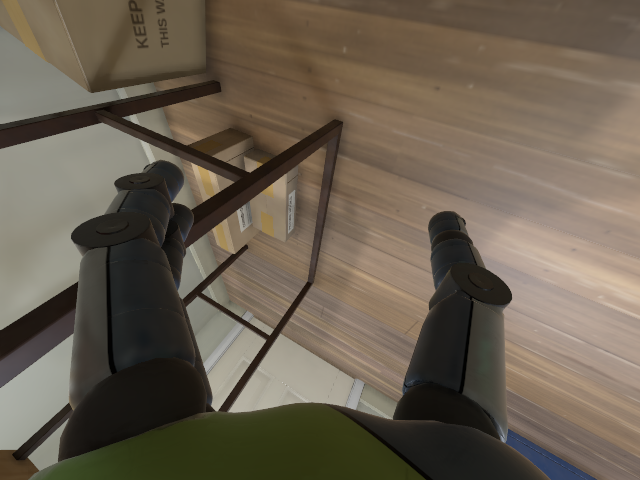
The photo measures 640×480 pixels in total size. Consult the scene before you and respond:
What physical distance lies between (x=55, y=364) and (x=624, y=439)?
1803mm

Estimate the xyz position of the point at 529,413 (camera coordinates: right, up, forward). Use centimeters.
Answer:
(73.9, -61.2, 80.2)

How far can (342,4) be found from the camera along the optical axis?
368 mm

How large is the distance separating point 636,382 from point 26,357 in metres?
1.048

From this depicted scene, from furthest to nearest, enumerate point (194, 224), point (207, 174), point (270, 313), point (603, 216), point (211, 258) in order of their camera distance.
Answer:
point (270, 313) > point (211, 258) > point (207, 174) > point (603, 216) > point (194, 224)

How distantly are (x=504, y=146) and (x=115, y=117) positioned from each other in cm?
65.3

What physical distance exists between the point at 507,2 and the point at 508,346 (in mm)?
772

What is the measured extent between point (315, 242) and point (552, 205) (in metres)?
0.551

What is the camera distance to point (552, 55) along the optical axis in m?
0.301

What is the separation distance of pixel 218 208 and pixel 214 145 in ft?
1.276

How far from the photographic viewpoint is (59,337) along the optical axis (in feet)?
0.544

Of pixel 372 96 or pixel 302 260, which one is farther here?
pixel 302 260

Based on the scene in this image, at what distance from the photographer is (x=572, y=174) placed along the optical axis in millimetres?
364

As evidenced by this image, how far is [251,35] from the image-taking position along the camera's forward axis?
18.23 inches

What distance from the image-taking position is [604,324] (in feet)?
1.596

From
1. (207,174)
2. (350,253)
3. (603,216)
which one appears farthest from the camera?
(350,253)

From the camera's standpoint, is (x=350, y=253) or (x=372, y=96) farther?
(x=350, y=253)

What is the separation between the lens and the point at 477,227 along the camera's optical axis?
1.597 ft

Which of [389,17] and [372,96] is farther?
[372,96]

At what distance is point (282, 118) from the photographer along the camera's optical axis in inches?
21.48

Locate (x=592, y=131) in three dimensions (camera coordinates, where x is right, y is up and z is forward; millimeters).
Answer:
(390, 155, 326)

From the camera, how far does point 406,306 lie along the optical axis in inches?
29.87

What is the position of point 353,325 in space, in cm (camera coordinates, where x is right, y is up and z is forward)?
(14.9, -38.0, 101.1)
